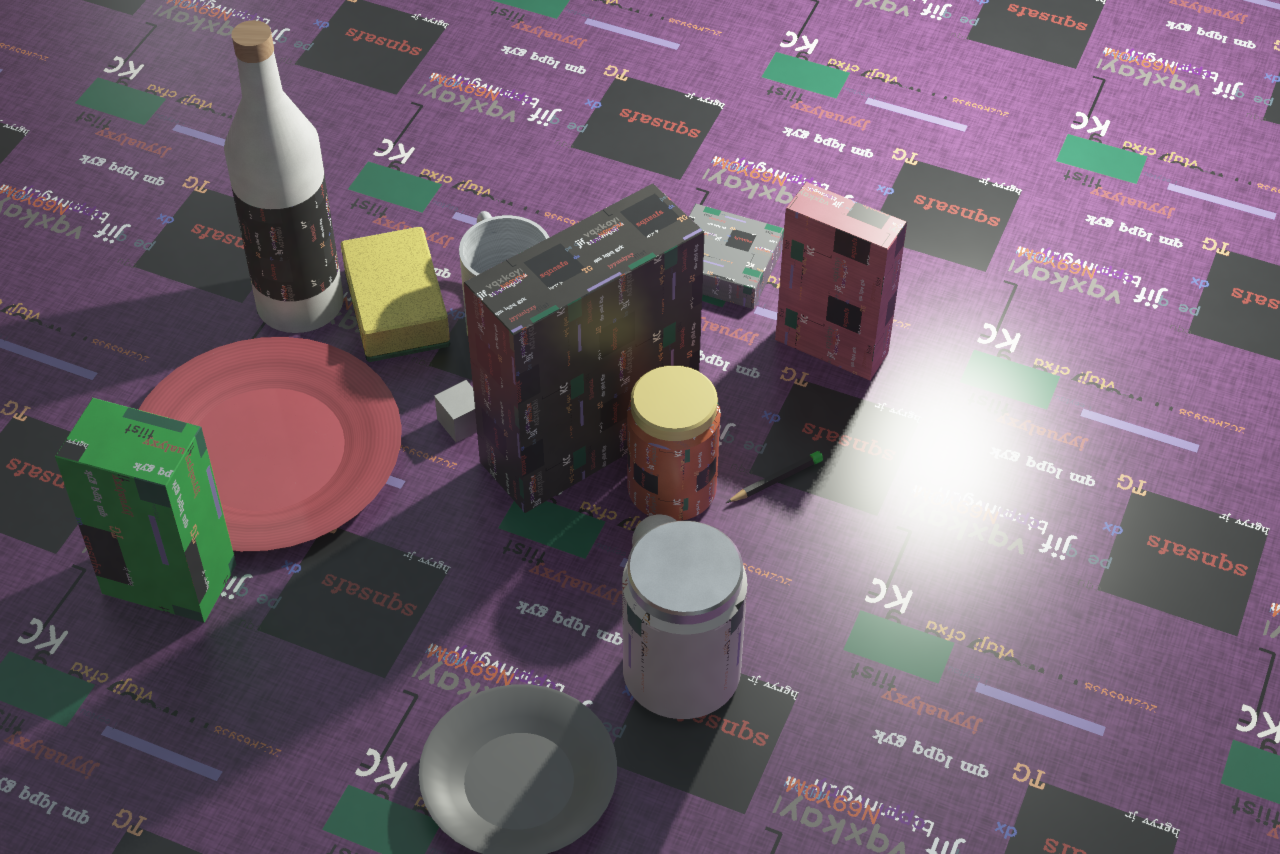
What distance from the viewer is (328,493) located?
1692 mm

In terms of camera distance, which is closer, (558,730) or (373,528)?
(558,730)

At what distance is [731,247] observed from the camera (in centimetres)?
184.0

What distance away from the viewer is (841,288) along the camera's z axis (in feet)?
5.628

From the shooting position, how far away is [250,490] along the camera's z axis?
66.88 inches

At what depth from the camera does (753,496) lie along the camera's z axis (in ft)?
5.582

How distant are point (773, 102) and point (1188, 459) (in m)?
0.539

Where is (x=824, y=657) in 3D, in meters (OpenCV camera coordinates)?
(0.141, 0.176, 1.604)

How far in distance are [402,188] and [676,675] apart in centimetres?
61.9

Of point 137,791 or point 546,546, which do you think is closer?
point 137,791

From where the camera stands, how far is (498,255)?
5.896 feet

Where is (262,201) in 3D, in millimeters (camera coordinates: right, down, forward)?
(-304, -181, 1689)

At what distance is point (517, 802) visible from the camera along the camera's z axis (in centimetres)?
152.0

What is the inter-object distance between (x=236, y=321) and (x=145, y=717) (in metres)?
0.398

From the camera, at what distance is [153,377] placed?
1.779 metres

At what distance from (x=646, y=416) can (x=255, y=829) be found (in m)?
0.419

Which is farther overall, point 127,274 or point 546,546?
point 127,274
